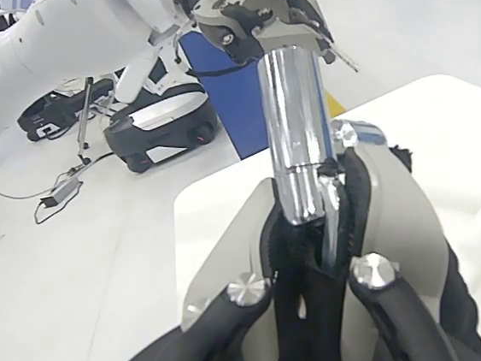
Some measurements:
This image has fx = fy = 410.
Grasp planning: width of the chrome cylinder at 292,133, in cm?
About 1.7 centimetres.

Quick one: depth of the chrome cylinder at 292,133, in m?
About 0.112 metres.

